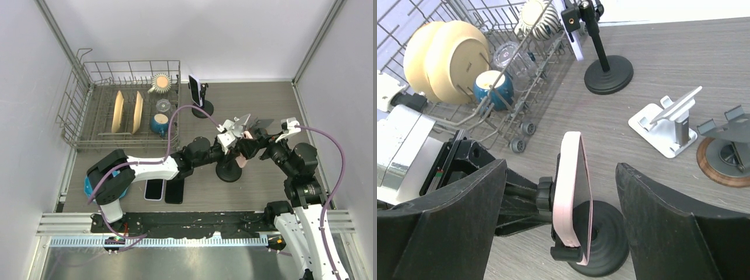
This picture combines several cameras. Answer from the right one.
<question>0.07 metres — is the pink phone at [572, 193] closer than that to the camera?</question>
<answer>No.</answer>
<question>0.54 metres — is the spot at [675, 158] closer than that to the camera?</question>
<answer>Yes.</answer>
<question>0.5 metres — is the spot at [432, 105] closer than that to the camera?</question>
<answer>No.</answer>
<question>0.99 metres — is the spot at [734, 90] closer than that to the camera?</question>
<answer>Yes.</answer>
